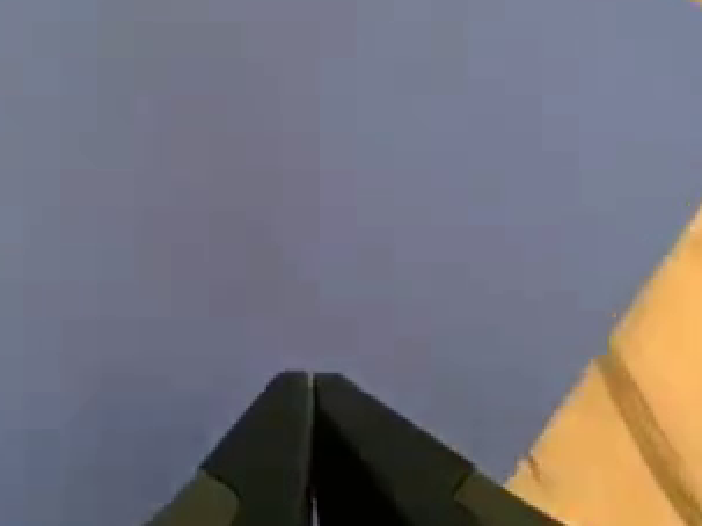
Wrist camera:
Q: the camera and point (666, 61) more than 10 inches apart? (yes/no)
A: no
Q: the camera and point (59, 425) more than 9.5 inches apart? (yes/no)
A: no
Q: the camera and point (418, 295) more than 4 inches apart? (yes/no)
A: yes
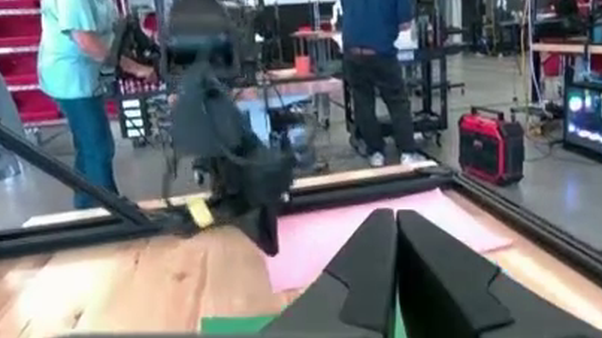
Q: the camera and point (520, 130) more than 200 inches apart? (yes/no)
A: no
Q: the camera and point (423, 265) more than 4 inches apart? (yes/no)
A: no
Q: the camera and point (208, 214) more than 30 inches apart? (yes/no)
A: no
